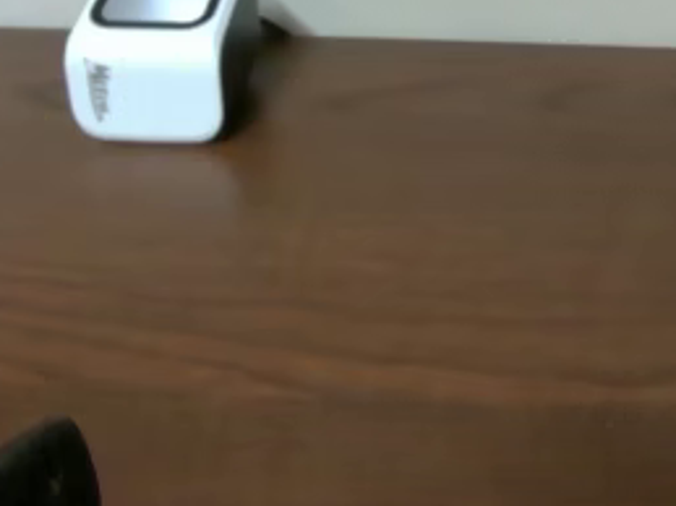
- lens-to-spot at (653,324) distance (millimeters): 349
- est. distance the spot at (236,48) to the spot at (510,103) (millimeters): 170
- lens-to-spot at (445,473) distance (millimeters): 304
- straight-line distance the spot at (653,324) to the spot at (445,473) (millimeters): 116
- the spot at (236,48) distance to camera (millimeters): 512
